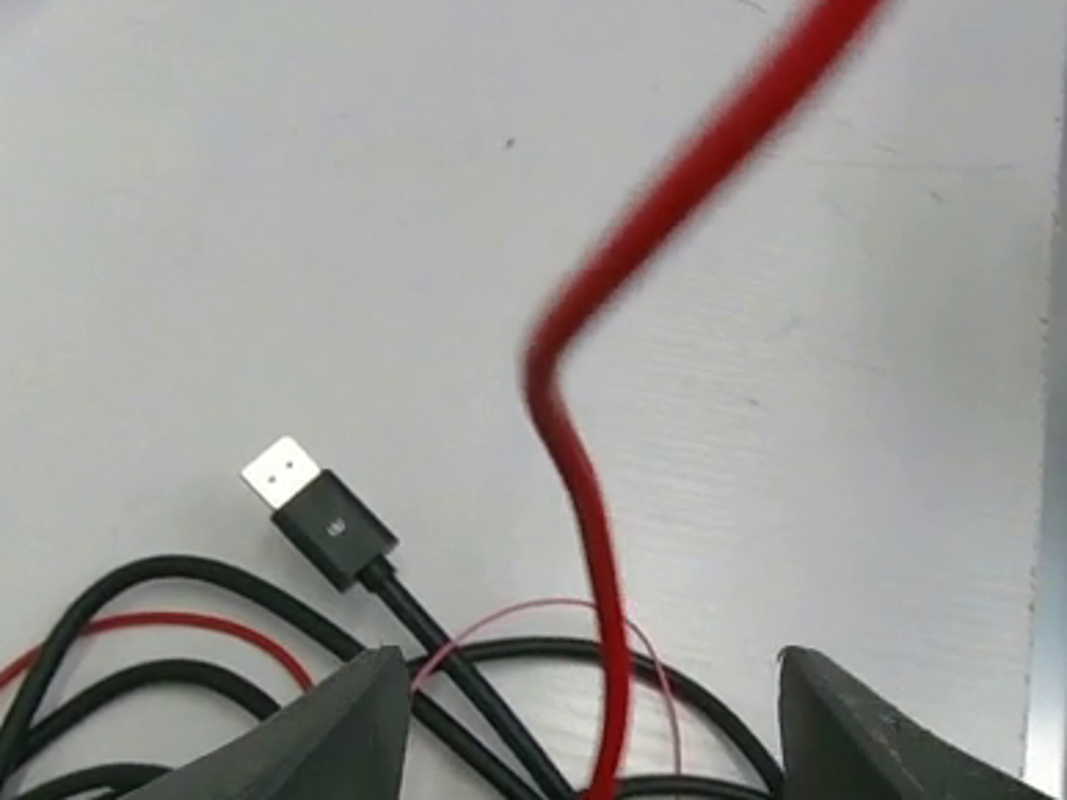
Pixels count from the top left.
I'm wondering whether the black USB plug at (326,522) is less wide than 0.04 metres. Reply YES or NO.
YES.
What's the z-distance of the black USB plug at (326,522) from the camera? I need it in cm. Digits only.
26.9
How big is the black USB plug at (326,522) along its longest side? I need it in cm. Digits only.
4.1
